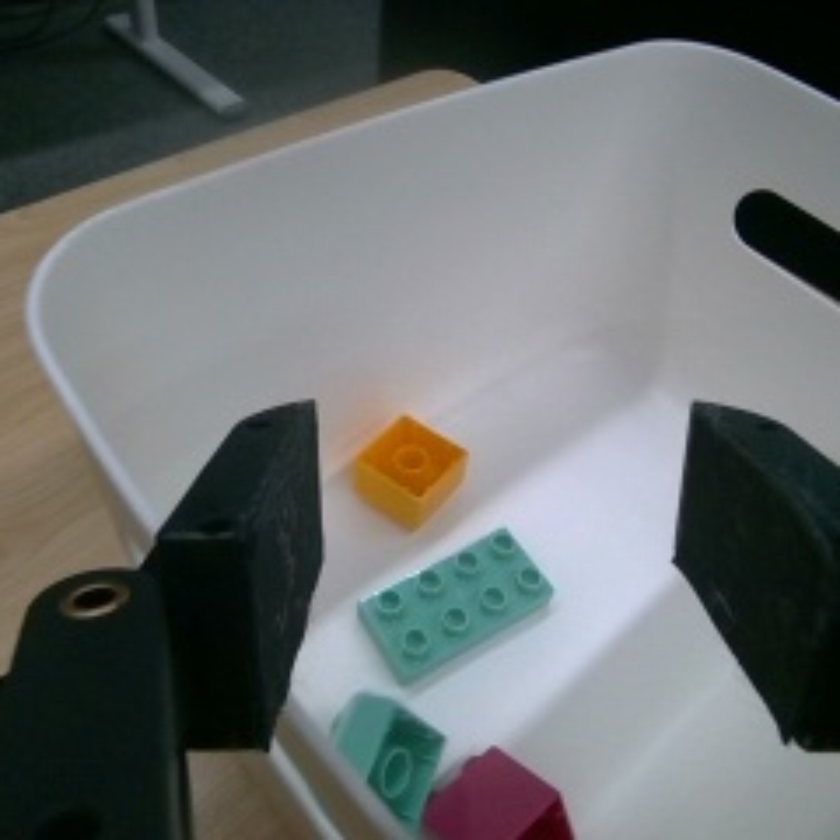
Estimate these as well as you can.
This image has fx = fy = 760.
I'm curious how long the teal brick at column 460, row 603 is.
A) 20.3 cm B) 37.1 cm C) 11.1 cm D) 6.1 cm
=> D
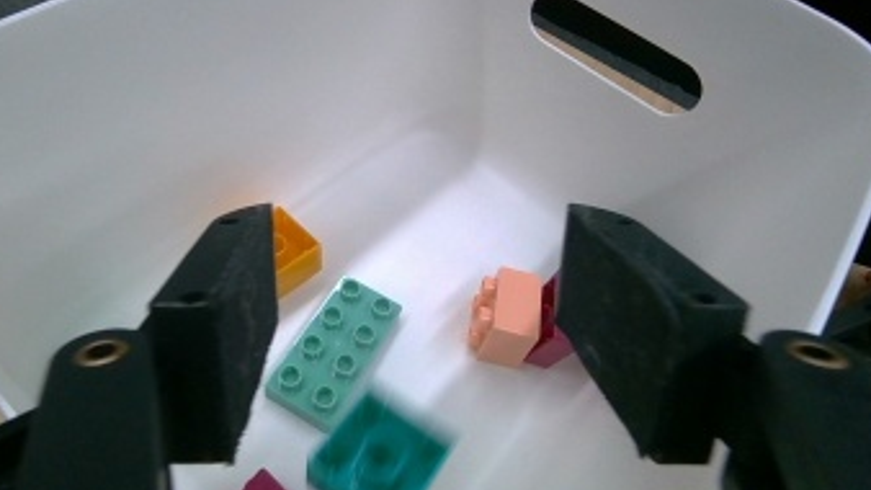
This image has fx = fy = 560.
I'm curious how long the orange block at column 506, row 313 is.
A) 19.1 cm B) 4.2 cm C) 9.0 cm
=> B
